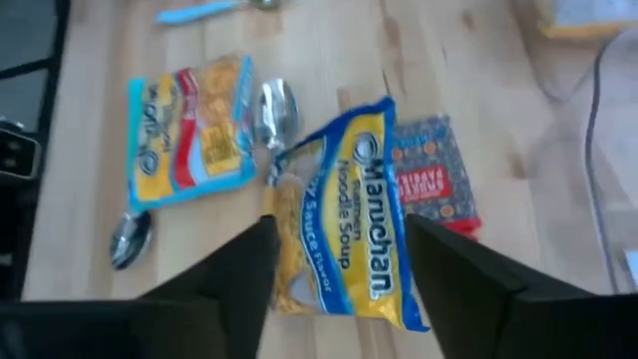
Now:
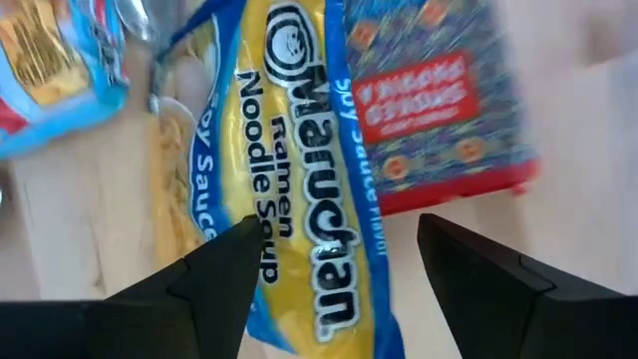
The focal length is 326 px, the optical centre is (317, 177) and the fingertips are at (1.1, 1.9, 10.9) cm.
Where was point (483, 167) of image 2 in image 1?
[454, 219]
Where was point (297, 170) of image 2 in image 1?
[364, 206]
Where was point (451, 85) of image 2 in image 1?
[437, 180]
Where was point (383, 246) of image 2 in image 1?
[405, 249]
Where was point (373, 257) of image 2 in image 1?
[400, 255]
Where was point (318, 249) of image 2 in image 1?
[371, 249]
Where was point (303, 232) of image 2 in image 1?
[366, 239]
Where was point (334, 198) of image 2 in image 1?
[381, 222]
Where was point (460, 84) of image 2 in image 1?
[442, 180]
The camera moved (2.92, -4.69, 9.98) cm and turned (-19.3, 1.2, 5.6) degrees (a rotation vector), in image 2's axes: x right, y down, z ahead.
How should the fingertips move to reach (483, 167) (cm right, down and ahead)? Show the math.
Match in image 1: (454, 219)
Lens distortion: small
Corrected for the turn = (454, 219) rotated by (19.3, -1.2, -5.6) degrees = (447, 95)
Parallax in y = 95 - 167 = -72 px
Pixels from centre = 95 - 177 = -82 px
Depth = (focal length × move down - pixels from centre × move ahead) / parallax = (326 × (-4.69) - (-82) × 9.98) / (-72) = (-1528.94 - (-818.36)) / (-72) = -710.58 / (-72) = 9.9 cm
Right of the camera = (x - centre x) × depth / focal length = (483 - 317) × 9.9 / 326 = 5.0 cm
Down from the camera = (y - centre y) × depth / focal length = (167 - 177) × 9.9 / 326 = -0.3 cm
From the fingertips = (right, down, depth) - fingertips = (5.0, -0.3, 9.9) - (1.1, 1.9, 10.9) = (3.9, -2.2, -1.0) cm
Between the fingers? no
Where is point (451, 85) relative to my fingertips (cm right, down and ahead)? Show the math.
Match in image 1: (437, 180)
Lens distortion: small
Corrected for the turn = (437, 180) rotated by (19.3, -1.2, -5.6) degrees = (431, 54)
Parallax in y = 54 - 85 = -31 px
Pixels from centre = 54 - 177 = -123 px
Depth = (focal length × move down - pixels from centre × move ahead) / parallax = (326 × (-4.69) - (-123) × 9.98) / (-31) = (-1528.94 - (-1227.54)) / (-31) = -301.4 / (-31) = 9.7 cm
Right of the camera = (x - centre x) × depth / focal length = (451 - 317) × 9.7 / 326 = 4.0 cm
Down from the camera = (y - centre y) × depth / focal length = (85 - 177) × 9.7 / 326 = -2.7 cm
From the fingertips = (right, down, depth) - fingertips = (4.0, -2.7, 9.7) - (1.1, 1.9, 10.9) = (2.9, -4.6, -1.2) cm
Between the fingers? no
